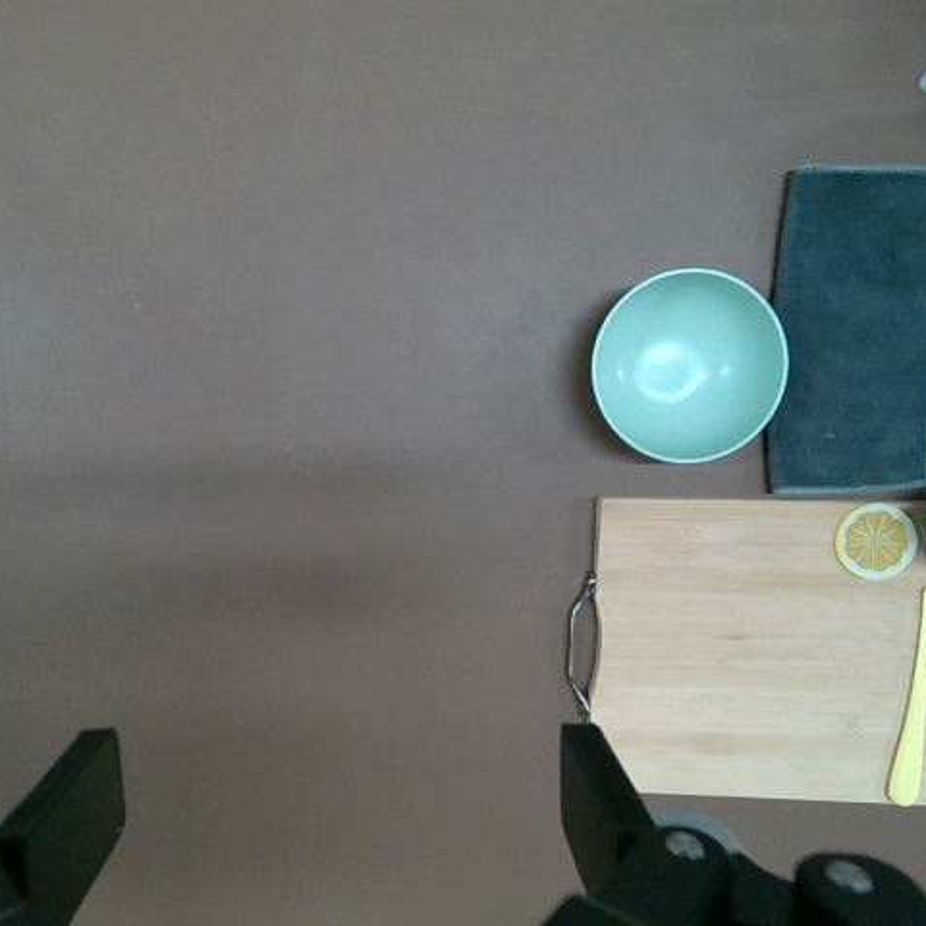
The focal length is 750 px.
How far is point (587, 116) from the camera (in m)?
0.55
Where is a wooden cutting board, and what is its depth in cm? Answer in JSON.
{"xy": [755, 674], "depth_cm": 57.0}
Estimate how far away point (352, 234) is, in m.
0.56
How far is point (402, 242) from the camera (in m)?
0.56
